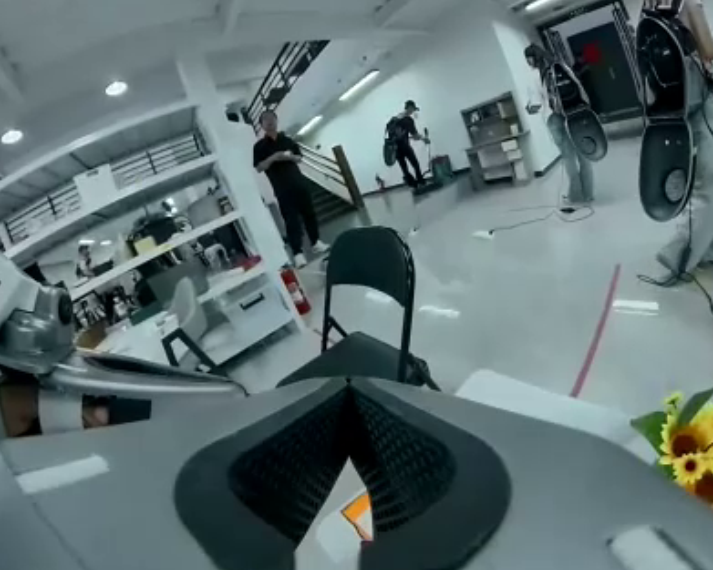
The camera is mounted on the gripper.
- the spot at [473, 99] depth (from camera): 133.7 in.
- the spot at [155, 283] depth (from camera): 59.6 in.
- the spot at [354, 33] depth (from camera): 98.8 in.
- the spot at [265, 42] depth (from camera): 81.3 in.
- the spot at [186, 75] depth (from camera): 67.9 in.
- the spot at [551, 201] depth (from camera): 96.5 in.
